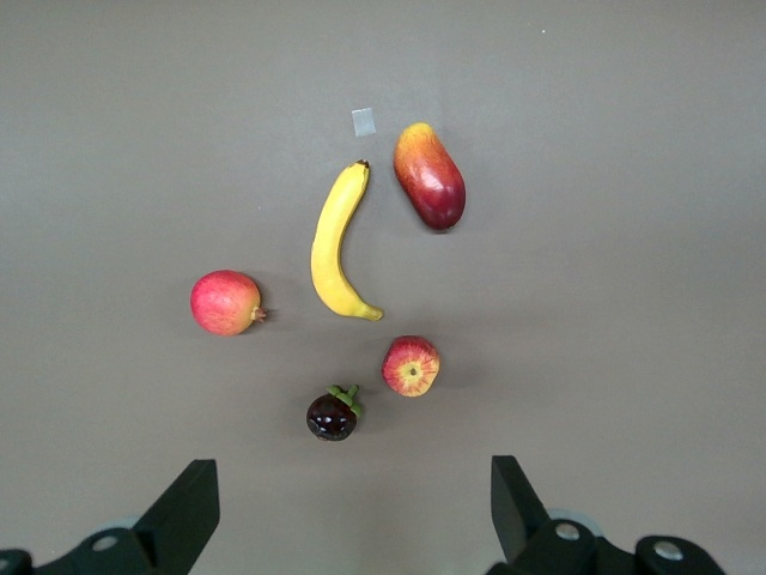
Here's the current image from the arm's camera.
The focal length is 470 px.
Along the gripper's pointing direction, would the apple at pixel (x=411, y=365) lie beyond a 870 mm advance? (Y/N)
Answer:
N.
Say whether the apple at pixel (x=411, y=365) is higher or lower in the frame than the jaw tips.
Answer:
Higher.
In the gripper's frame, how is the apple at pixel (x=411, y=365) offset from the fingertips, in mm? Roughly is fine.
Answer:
right: 37, down: 53 and forward: 362
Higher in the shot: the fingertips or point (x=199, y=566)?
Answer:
The fingertips.
